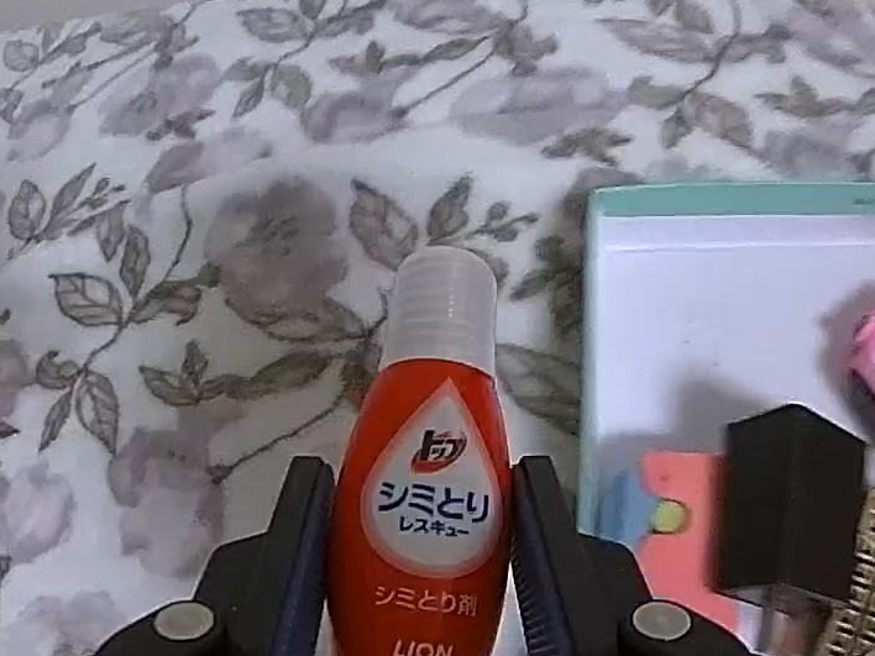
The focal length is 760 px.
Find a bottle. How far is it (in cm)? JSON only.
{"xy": [422, 531], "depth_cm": 10.4}
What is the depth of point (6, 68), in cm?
47.1
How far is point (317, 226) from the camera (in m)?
0.317
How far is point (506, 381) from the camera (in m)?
0.259
